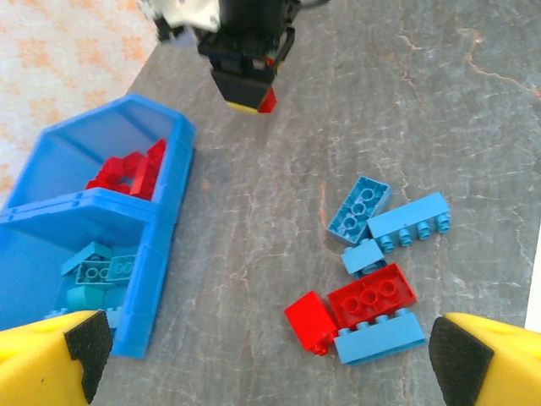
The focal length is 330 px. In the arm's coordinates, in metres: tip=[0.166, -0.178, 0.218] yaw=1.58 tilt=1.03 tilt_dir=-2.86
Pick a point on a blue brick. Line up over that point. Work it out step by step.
Blue brick: at (379, 338)
Going straight down, the gripper lands at: (388, 369)
Error right in the image ≈ 0.001 m
Error up in the image ≈ 0.019 m
Image right, in the arm's axes = (cos(yaw), sin(yaw)) = (cos(1.58), sin(1.58)) = (-0.009, 1.000)
Image up, in the arm's axes = (-sin(yaw), cos(yaw)) = (-1.000, -0.009)
Move = error right · image right + error up · image up = 0.001 · (-0.009, 1.000) + 0.019 · (-1.000, -0.009) = (-0.019, 0.001) m
Target = tip + move = (0.166, -0.178) + (-0.019, 0.001) = (0.147, -0.177) m
Length of the move = √((-0.019)² + 0.001²) = 0.019 m
Already lined up (within 0.02 m)? 0.019 < 0.02, so yes
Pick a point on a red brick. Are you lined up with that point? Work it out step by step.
Red brick: at (372, 293)
Going straight down, the gripper lands at: (388, 369)
Error right in the image ≈ 0.000 m
Error up in the image ≈ 0.055 m
Image right, in the arm's axes = (cos(yaw), sin(yaw)) = (cos(1.58), sin(1.58)) = (-0.009, 1.000)
Image up, in the arm's axes = (-sin(yaw), cos(yaw)) = (-1.000, -0.009)
Move = error right · image right + error up · image up = 0.000 · (-0.009, 1.000) + 0.055 · (-1.000, -0.009) = (-0.055, 0.000) m
Target = tip + move = (0.166, -0.178) + (-0.055, 0.000) = (0.111, -0.178) m
Length of the move = √((-0.055)² + 0.000²) = 0.055 m
Lined up (within 0.02 m)? 0.055 ≥ 0.02, so no
